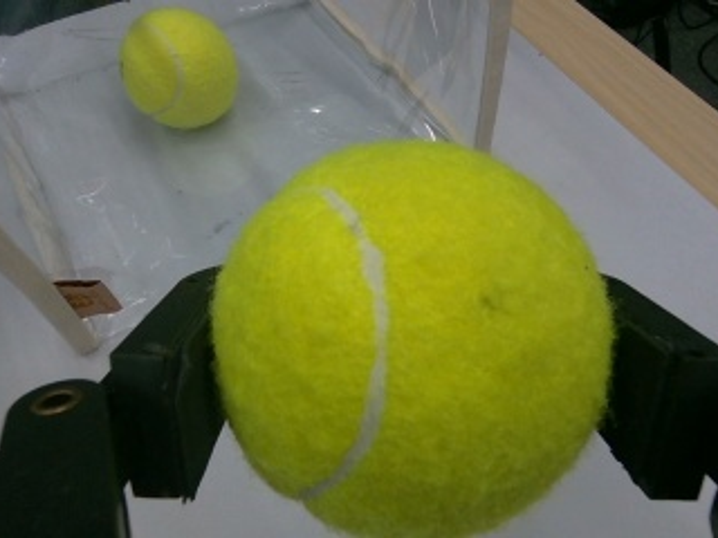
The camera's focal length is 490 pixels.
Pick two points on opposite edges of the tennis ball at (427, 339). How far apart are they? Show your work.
True size ≈ 6.0 cm
Endpoints: (214, 339), (611, 339)
Apparent size = 611 - 214 = 397 px
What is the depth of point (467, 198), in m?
0.069
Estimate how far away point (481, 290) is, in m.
0.063
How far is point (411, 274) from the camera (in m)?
0.063
